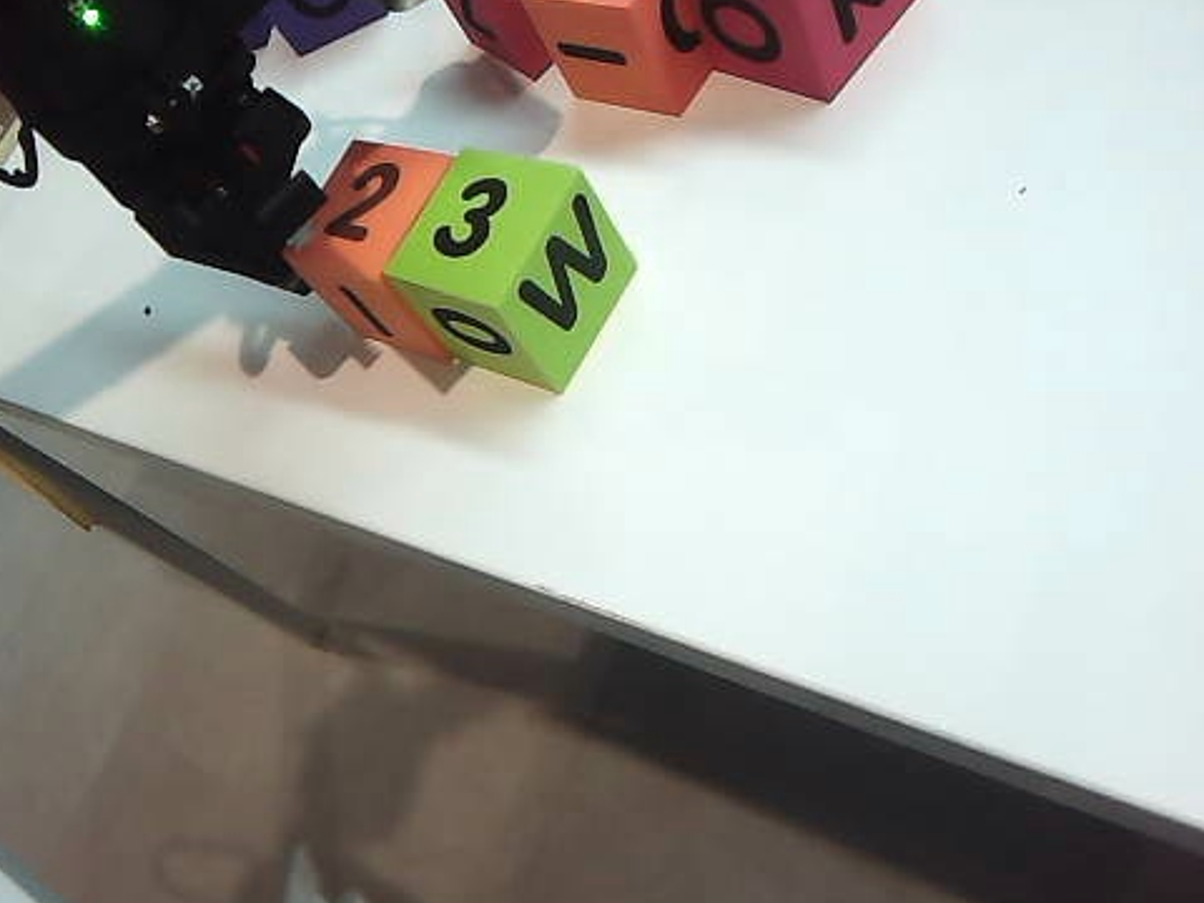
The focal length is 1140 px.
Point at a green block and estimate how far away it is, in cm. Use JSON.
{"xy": [515, 264], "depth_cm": 33.1}
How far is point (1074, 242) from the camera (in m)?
0.304
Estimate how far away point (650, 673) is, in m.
1.141
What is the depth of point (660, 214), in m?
0.381
